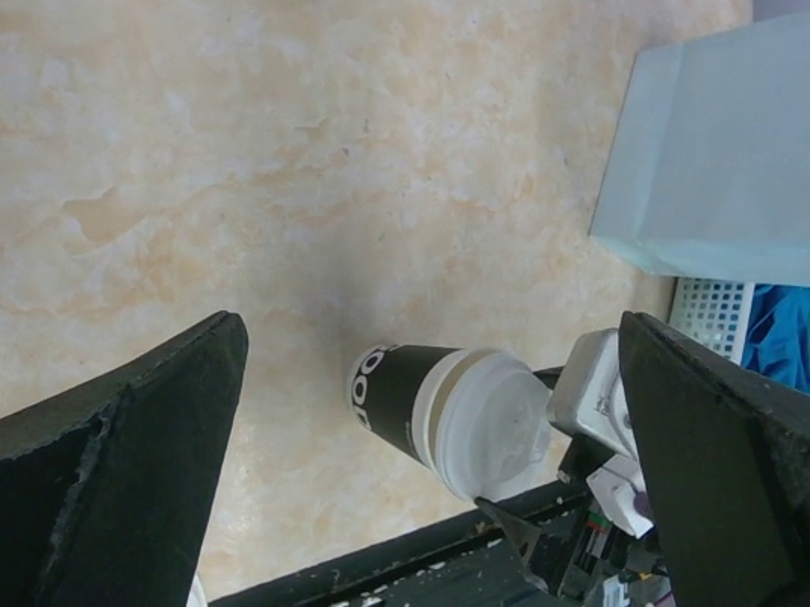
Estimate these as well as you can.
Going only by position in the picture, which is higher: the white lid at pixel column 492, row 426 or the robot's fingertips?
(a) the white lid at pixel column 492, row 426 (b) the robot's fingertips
(b)

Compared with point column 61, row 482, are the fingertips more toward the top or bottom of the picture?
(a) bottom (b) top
(b)

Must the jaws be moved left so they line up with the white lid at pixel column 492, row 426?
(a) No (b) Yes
(a)

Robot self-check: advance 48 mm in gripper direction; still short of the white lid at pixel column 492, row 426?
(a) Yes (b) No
(a)

